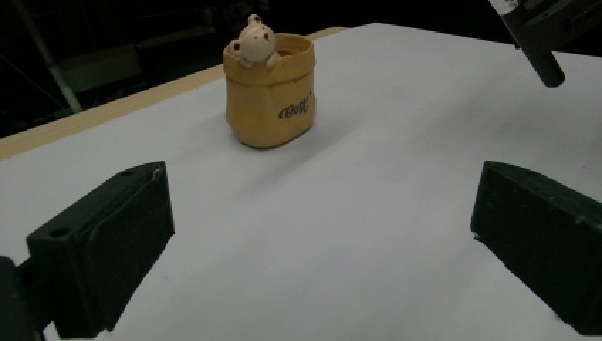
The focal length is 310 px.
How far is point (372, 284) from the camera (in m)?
0.171
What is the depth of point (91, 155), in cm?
28.3
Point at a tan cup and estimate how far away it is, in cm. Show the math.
Position in the image: (270, 105)
Edges: (228, 91), (313, 89)
Apparent size = √((313 - 228)² + (91 - 89)²) = 85 px
Real size ≈ 7.3 cm
Depth = focal length × real size / apparent size = 310 × 7.3 / 85 = 26.6 cm
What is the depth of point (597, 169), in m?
0.237
